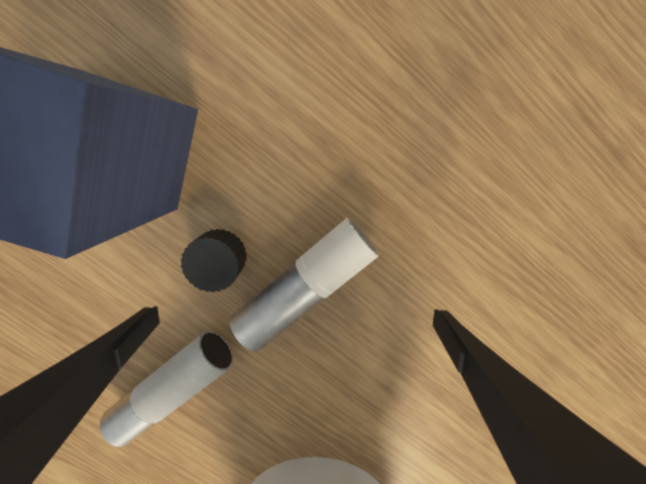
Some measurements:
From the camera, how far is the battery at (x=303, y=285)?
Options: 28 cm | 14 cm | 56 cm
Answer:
14 cm
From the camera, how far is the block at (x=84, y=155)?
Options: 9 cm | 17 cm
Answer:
9 cm
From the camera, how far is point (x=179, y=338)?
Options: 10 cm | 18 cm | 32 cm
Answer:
18 cm
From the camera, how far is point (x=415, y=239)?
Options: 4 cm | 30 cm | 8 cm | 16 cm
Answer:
16 cm
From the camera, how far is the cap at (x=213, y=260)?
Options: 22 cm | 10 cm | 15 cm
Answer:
15 cm
